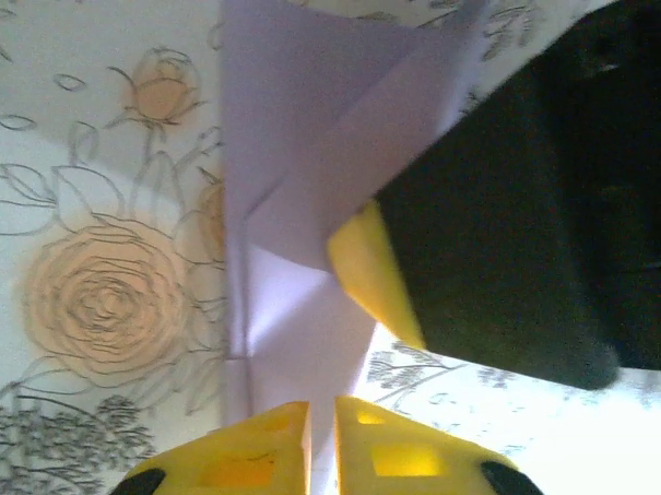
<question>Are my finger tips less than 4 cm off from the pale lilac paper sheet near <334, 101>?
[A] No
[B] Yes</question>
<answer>A</answer>
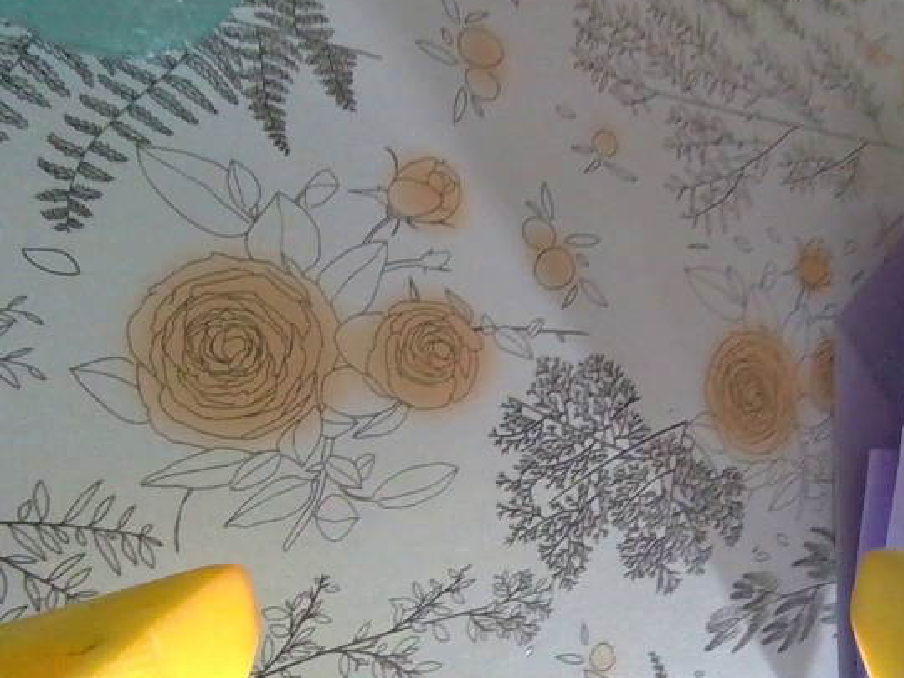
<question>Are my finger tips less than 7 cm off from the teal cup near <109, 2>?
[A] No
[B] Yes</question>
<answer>A</answer>
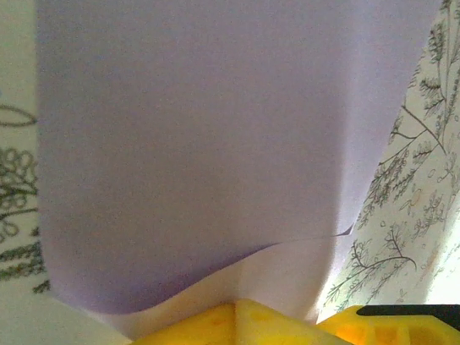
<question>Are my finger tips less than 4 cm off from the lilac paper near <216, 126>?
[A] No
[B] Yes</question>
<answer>A</answer>
